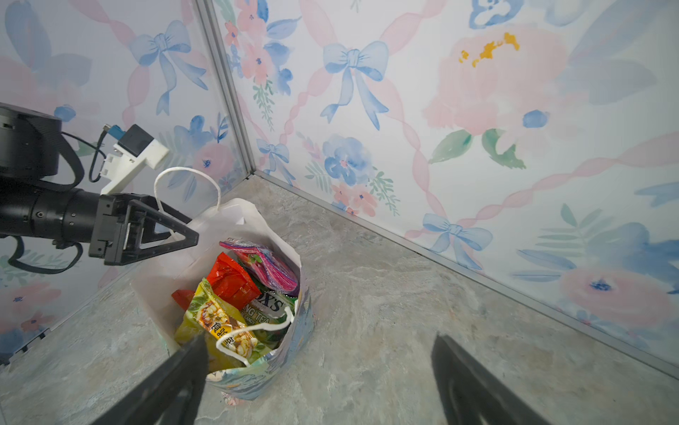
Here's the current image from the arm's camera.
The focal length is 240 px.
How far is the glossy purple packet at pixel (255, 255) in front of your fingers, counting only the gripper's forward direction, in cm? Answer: 22.3 centimetres
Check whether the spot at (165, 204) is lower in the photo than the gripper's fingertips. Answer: No
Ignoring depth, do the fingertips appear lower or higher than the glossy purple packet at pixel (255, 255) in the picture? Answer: Lower
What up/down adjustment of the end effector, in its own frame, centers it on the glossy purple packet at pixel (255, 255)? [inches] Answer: Down by 4.7 inches
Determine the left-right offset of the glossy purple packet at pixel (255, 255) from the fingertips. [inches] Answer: Left by 3.6 inches
